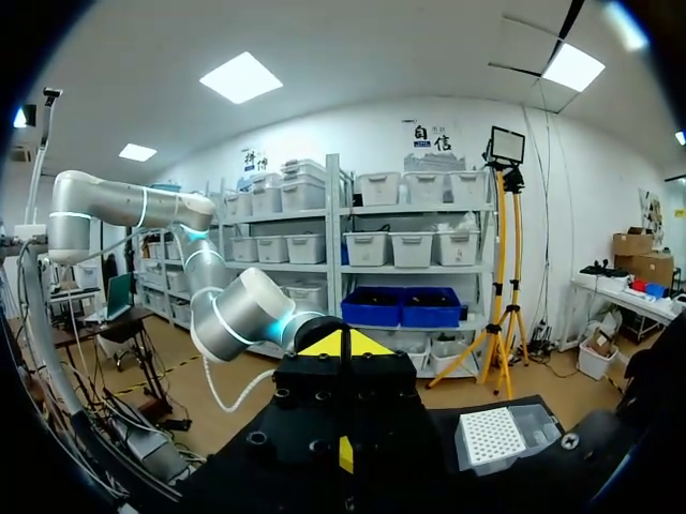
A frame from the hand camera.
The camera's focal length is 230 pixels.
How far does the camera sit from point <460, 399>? 1.20 meters
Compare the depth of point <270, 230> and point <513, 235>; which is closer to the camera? point <513, 235>
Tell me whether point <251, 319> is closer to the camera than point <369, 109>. yes
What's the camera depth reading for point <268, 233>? 2.33 meters
